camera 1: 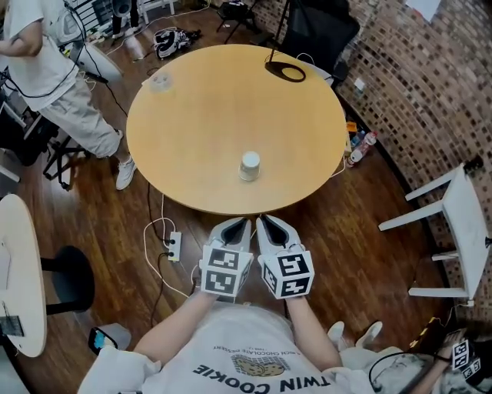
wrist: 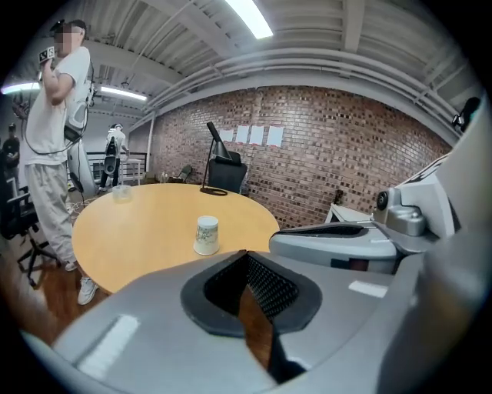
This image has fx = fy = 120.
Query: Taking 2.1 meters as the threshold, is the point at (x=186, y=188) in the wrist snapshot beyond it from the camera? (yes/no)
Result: no
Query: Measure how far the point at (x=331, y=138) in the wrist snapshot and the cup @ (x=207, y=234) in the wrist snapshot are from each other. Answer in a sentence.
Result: It's about 1.81 meters.
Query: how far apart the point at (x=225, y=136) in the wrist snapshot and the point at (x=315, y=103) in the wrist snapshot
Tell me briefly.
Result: approx 1.58 meters
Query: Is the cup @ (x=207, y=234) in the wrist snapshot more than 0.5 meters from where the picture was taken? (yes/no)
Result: no
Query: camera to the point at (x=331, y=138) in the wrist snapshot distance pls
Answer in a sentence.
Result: It's 1.26 meters away.
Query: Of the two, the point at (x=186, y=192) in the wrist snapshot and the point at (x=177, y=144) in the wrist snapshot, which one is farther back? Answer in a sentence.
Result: I think the point at (x=177, y=144) in the wrist snapshot.
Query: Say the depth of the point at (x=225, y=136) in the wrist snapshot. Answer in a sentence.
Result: It's roughly 1.99 meters from the lens.
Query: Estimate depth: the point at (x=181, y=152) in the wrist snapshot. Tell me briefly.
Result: Depth: 2.66 meters.
